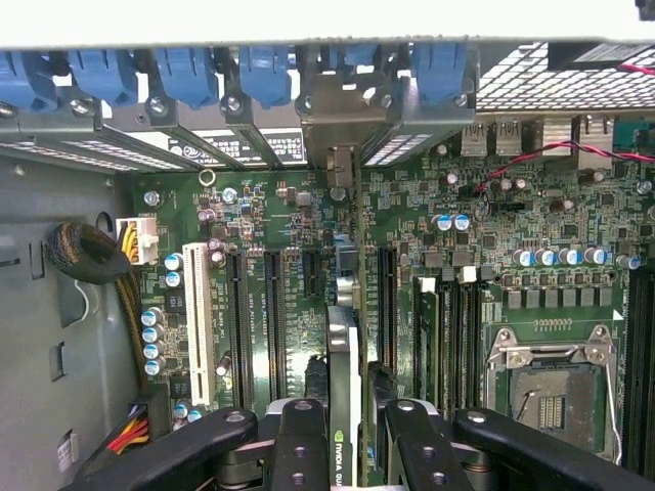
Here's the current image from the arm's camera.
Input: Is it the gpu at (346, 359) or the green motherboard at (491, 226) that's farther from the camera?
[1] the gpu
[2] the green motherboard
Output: 2
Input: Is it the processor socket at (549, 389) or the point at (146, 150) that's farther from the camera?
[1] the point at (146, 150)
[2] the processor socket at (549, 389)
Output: 2
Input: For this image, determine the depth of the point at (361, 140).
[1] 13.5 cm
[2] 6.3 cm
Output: 1
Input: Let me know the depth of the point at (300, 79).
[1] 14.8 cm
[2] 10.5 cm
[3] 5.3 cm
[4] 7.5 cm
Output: 2
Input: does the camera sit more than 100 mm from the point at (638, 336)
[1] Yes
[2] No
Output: 1
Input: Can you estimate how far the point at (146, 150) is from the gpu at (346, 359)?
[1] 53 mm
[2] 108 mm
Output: 2
